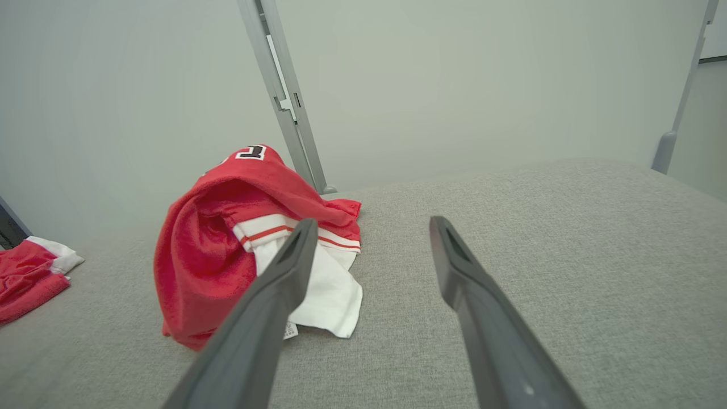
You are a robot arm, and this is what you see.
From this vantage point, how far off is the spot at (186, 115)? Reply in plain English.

Looks like 0.712 m.

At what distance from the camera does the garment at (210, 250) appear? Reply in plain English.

Roughly 0.179 m from the viewpoint.

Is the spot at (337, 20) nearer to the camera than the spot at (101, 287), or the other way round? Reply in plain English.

The spot at (101, 287), I think.

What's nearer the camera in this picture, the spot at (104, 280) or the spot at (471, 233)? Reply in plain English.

The spot at (471, 233) is closer.

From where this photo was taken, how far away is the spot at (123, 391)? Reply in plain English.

Estimated at 0.214 m.

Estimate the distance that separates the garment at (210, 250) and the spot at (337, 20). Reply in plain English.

About 0.606 m, straight-line.

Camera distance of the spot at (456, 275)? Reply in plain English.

Depth: 0.082 m.

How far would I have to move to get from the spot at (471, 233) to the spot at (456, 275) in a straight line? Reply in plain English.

The distance is about 0.232 m.

